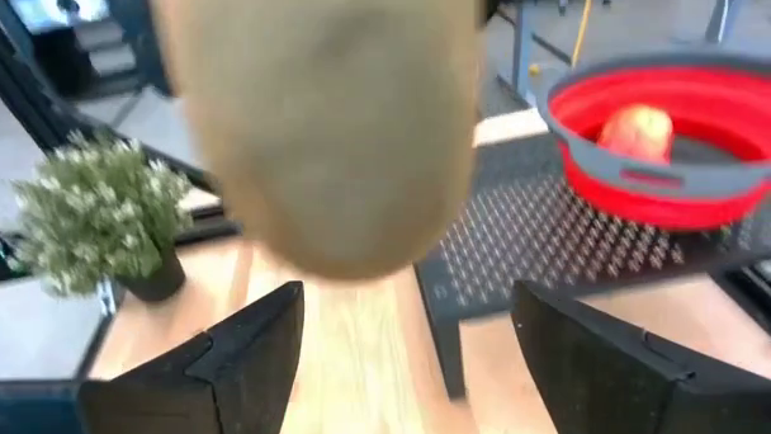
If the left and right halves of the photo were swapped, would the red bowl located at (708,86) end up in the right half?
No.
Which way should the camera pan to bring the fruit located at (637,131) to the centre of the view, right or left?
Right.
A crop window starts centred on the image; to move it farther from the red bowl located at (708,86), should it slide left or right?
Left.
